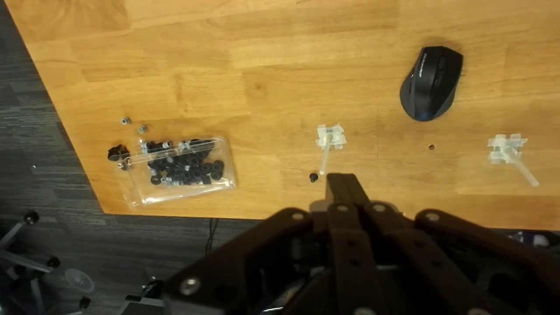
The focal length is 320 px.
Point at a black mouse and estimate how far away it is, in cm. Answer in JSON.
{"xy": [430, 82], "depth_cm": 41.8}
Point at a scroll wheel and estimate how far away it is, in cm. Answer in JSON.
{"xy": [442, 59], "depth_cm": 41.2}
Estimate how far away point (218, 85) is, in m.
0.53
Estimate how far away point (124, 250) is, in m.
2.05
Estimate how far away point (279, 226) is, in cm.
11.3
